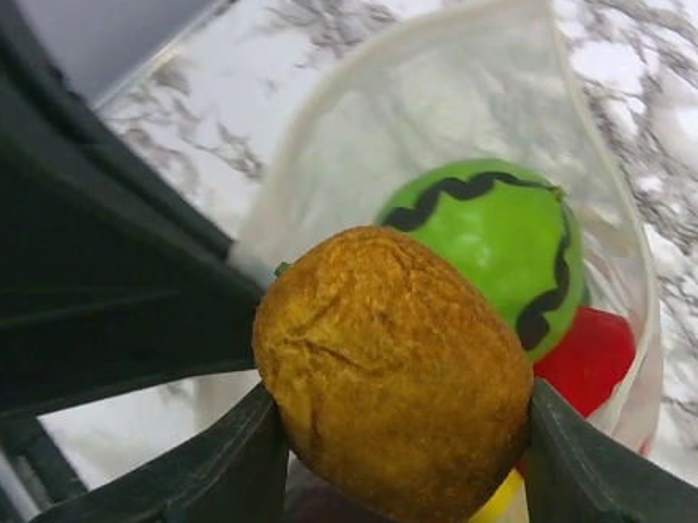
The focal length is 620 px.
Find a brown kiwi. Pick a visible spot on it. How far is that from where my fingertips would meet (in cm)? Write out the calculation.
Where the fingertips would meet: pixel (411, 393), depth ≈ 14.9 cm
Brown kiwi: pixel (398, 380), depth ≈ 11.9 cm
Ahead = object depth - fingertip depth = 11.9 - 14.9 = -3.0 cm
Right of the fingertips ≈ -0.1 cm
Down from the fingertips ≈ -0.7 cm
Total distance = √(ahead² + right² + down²) = √((-3.0)² + (-0.1)² + (-0.7)²) = 3.1 cm
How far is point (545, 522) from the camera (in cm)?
11.2
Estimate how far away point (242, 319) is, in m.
0.154
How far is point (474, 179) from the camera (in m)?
0.203
